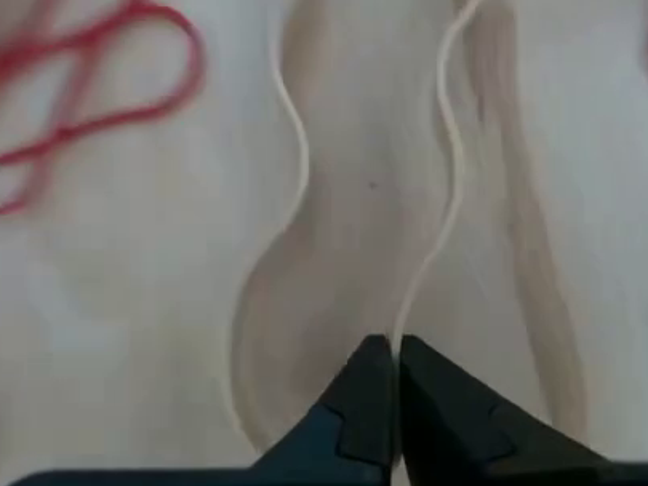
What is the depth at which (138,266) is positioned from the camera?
0.125m

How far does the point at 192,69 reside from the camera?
13.0 centimetres

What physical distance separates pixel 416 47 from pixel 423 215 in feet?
0.136

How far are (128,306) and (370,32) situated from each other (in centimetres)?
8.9

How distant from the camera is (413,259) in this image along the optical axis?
4.80 inches

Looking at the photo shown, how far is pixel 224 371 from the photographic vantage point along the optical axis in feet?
0.396

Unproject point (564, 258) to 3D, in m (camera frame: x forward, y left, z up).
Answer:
(0.120, -0.057, -0.004)

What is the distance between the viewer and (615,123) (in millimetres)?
123

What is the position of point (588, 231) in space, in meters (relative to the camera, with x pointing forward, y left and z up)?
(0.120, -0.062, 0.003)

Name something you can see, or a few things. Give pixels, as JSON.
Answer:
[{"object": "thin cream rubber band", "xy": [456, 163]}]

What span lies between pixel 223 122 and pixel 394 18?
49 millimetres

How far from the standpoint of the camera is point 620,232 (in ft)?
0.393

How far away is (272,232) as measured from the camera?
0.408 ft

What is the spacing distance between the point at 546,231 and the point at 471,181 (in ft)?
0.070

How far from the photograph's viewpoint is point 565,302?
119mm
